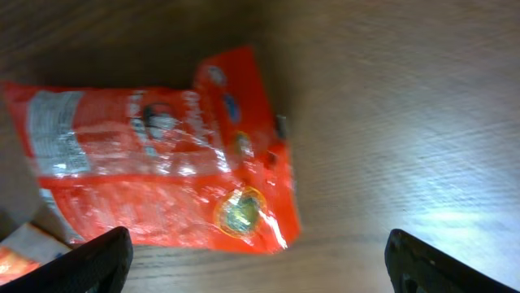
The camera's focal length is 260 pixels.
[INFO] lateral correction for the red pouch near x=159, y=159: Left
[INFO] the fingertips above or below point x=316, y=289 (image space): Above
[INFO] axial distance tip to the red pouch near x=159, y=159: 3.5 centimetres
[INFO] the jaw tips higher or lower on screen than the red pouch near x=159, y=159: Lower
